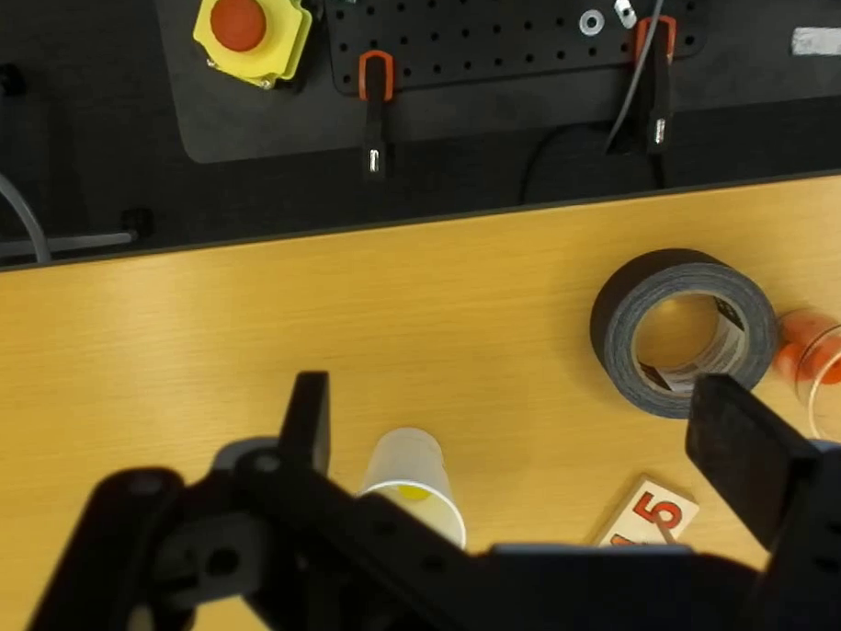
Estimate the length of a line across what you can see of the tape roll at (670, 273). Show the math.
True span ≈ 11.9 cm
Opposite edges: (602, 364), (761, 292)
Span in the image = sqrt((761 - 602)^2 + (364 - 292)^2) = 175 px
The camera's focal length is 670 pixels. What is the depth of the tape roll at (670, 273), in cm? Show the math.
Distance = focal length * true span / span in the image = 670 * 11.9 / 175 = 45.6 cm
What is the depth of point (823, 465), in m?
0.116
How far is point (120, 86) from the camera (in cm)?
152.3
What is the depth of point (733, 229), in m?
0.508
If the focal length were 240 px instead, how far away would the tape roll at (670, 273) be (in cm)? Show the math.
Distance = focal length * true span / span in the image = 240 * 11.9 / 175 = 16.3 cm
